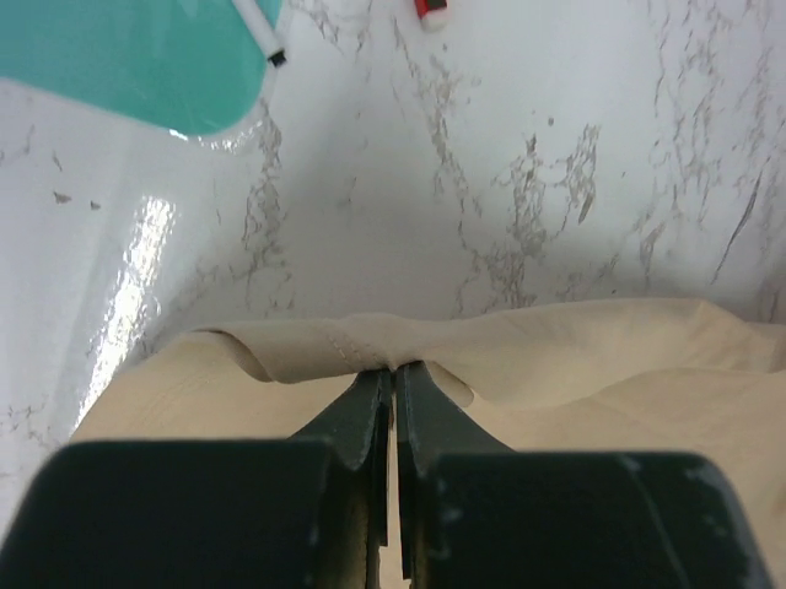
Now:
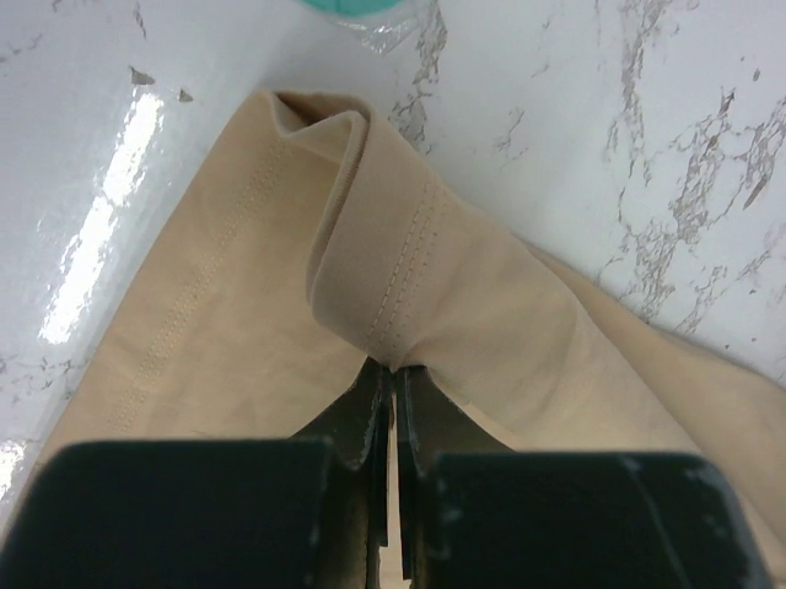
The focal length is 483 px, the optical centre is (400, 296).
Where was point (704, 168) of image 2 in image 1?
[529, 196]
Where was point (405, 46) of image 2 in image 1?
[251, 146]
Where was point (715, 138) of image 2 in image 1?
[531, 172]
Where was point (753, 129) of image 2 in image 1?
[564, 161]
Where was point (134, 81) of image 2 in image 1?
[57, 201]
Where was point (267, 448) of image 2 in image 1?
on the gripper
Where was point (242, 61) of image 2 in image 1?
[132, 177]
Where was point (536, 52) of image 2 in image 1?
[354, 134]
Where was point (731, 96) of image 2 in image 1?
[533, 139]
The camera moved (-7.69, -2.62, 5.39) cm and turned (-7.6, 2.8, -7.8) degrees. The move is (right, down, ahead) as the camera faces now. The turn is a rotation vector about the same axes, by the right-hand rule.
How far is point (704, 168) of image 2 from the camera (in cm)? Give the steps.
Same point in image 1: (529, 196)
Lens distortion: small
Without the rotation = (529, 196) rotated by (7.6, -2.8, 7.8) degrees = (525, 146)
Shift in x = 525 − 704 = -179 px
Pixels from centre = 525 − 400 = 125 px
Depth = (focal length × move right − pixels from centre × move ahead) / shift = (483 × (-7.69) − 125 × 5.39) / (-179) = (-3714.27 − 673.75) / (-179) = -4388.02 / (-179) = 24.5 cm
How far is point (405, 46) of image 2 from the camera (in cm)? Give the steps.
Same point in image 1: (251, 146)
Lens distortion: small
Without the rotation = (251, 146) rotated by (7.6, -2.8, 7.8) degrees = (244, 47)
Shift in x = 244 − 405 = -161 px
Pixels from centre = 244 − 400 = -156 px
Depth = (focal length × move right − pixels from centre × move ahead) / shift = (483 × (-7.69) − (-156) × 5.39) / (-161) = (-3714.27 − (-840.84)) / (-161) = -2873.43 / (-161) = 17.8 cm
